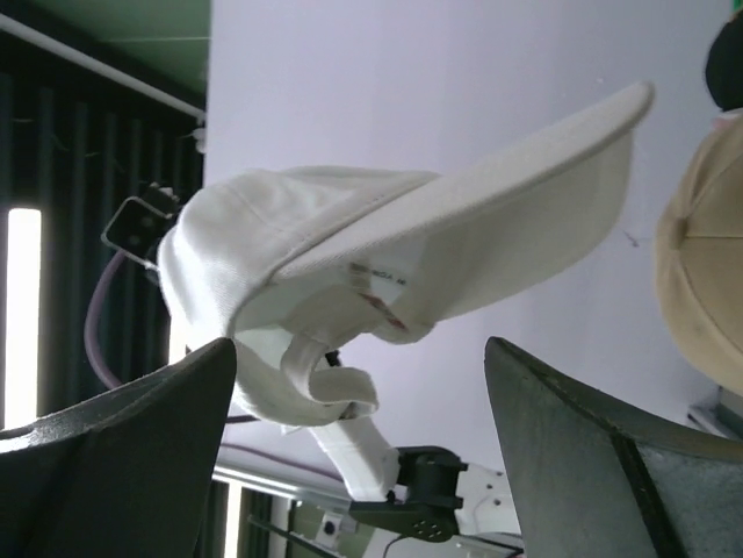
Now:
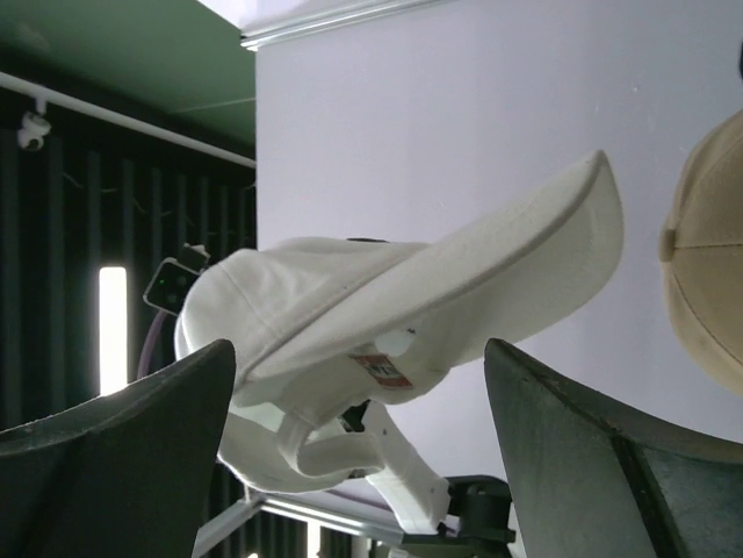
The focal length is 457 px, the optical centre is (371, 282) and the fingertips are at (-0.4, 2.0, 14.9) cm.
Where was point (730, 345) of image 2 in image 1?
[733, 335]
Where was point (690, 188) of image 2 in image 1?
[703, 181]
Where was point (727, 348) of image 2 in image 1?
[728, 336]
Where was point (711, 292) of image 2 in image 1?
[722, 282]
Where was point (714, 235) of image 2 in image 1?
[734, 228]
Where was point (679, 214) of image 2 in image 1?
[691, 205]
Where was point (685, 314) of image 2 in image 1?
[685, 300]
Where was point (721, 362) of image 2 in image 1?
[717, 348]
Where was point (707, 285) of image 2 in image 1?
[719, 275]
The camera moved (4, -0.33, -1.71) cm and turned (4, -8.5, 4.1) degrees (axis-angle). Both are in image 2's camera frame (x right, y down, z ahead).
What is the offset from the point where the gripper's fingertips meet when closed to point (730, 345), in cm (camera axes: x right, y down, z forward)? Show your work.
In image 1: (733, 335)
Lens distortion: small
Without the rotation = (733, 335) rotated by (-4, 8.5, -4.1) degrees = (868, 345)
Shift in x = 868 - 730 = 138 px
Pixels from centre = 868 - 371 = 497 px
Depth = (focal length × move right - pixels from centre × move ahead) / shift = (457 × 4 - 497 × (-1.71)) / 138 = (1828 - (-849.87)) / 138 = 2677.87 / 138 = 19.4 cm
Right of the camera ≈ 15.5 cm
Down from the camera ≈ 2.7 cm
Offset = (right, down, depth) - fingertips = (15.5, 2.7, 19.4) - (-0.4, 2.0, 14.9) = (15.9, 0.7, 4.5) cm
Would the fingertips close on that exact spot? no
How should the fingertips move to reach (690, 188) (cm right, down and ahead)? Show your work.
In image 1: (703, 181)
Lens distortion: small
Without the rotation = (703, 181) rotated by (-4, 8.5, -4.1) degrees = (805, 174)
Shift in x = 805 - 690 = 115 px
Pixels from centre = 805 - 371 = 434 px
Depth = (focal length × move right - pixels from centre × move ahead) / shift = (457 × 4 - 434 × (-1.71)) / 115 = (1828 - (-742.14)) / 115 = 2570.14 / 115 = 22.3 cm
Right of the camera ≈ 15.8 cm
Down from the camera ≈ -4.7 cm
Offset = (right, down, depth) - fingertips = (15.8, -4.7, 22.3) - (-0.4, 2.0, 14.9) = (16.2, -6.7, 7.4) cm
Would the fingertips close on that exact spot? no
